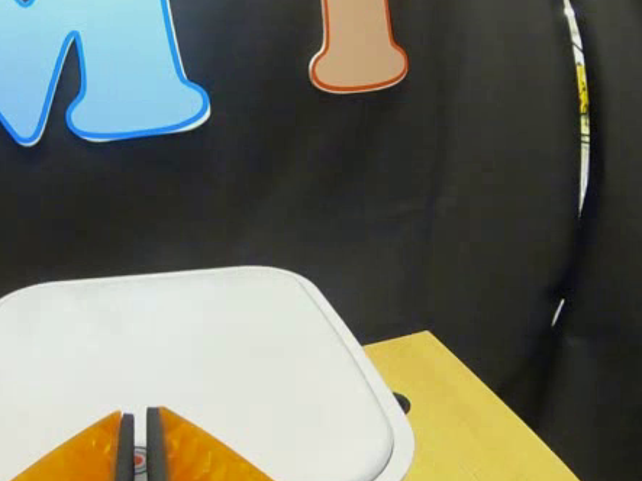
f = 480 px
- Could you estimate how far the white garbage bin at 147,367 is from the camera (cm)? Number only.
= 18.8
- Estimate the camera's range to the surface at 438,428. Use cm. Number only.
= 51.3
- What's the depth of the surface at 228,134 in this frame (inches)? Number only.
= 18.9
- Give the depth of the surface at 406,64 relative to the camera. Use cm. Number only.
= 55.2
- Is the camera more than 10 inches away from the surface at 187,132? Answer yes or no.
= yes
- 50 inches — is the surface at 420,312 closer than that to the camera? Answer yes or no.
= yes
